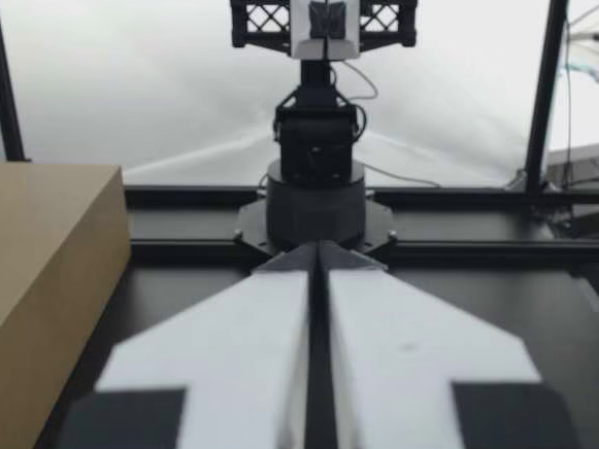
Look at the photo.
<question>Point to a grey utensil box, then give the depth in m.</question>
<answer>grey utensil box not found</answer>
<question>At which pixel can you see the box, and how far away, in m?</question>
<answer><38, 262>, 0.556 meters</answer>
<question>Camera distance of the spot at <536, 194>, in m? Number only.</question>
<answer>0.937</answer>
